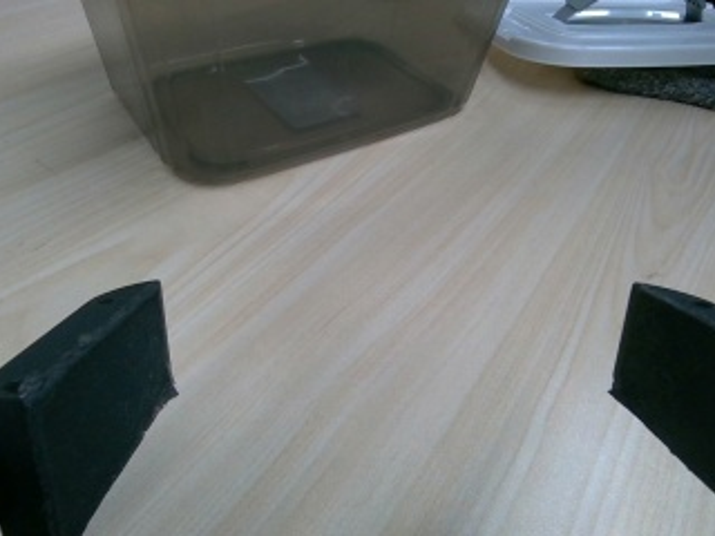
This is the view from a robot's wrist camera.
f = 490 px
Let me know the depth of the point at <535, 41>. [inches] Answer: ~12.7 in
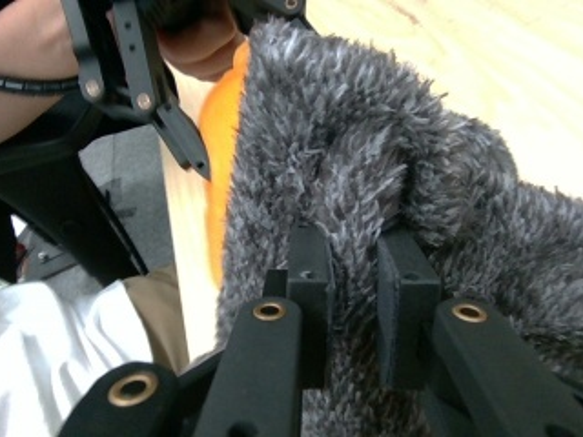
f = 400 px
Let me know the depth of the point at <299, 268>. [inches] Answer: ~3.0 in
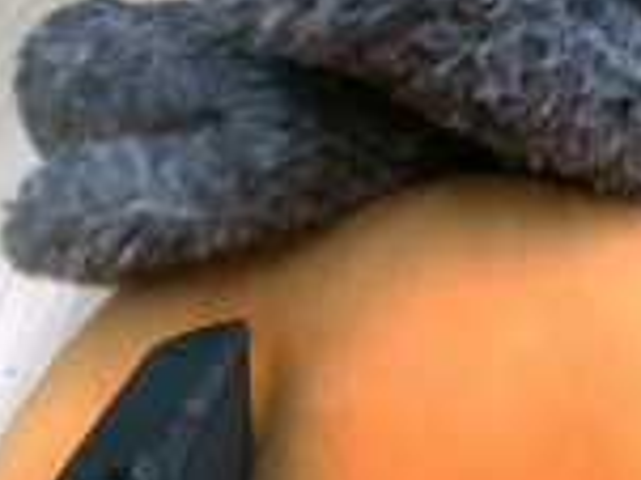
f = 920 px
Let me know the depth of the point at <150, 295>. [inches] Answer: ~4.3 in
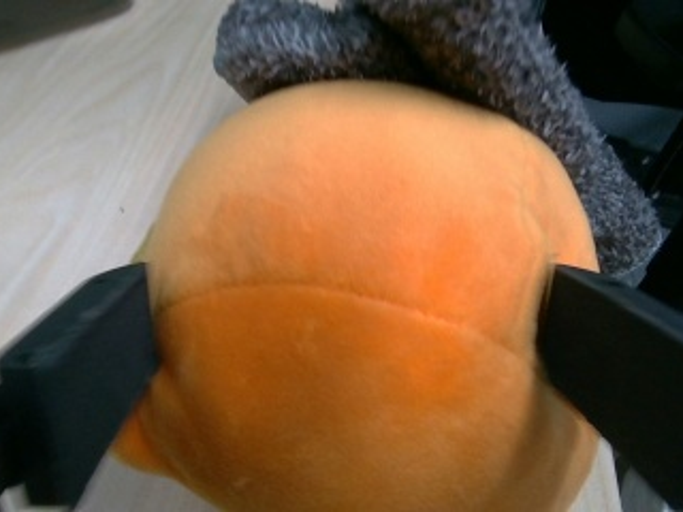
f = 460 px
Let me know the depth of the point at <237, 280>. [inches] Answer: ~3.2 in
